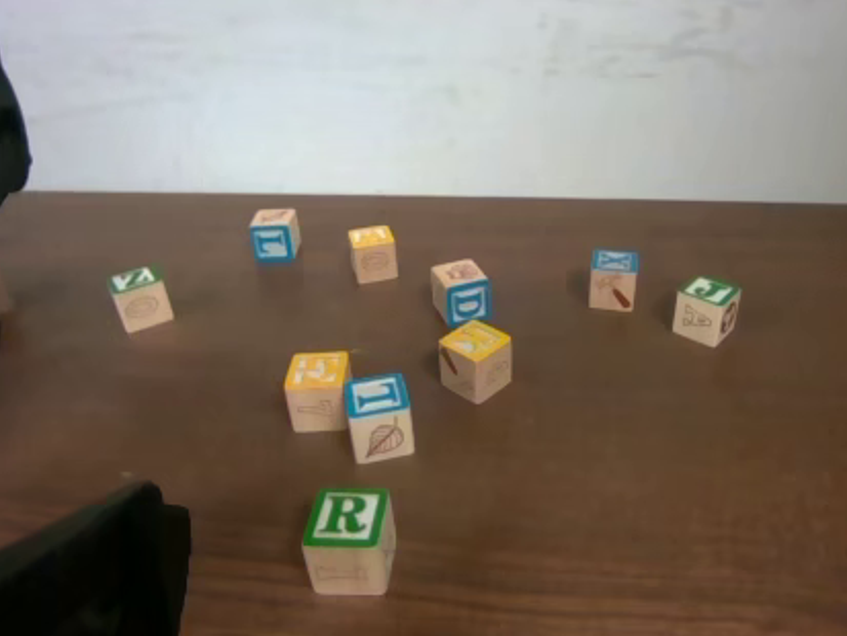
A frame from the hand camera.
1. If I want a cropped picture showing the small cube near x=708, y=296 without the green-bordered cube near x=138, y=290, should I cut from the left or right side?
left
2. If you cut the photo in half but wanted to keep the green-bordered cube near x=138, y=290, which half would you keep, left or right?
left
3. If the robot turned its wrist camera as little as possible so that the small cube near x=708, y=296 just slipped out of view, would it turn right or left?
left
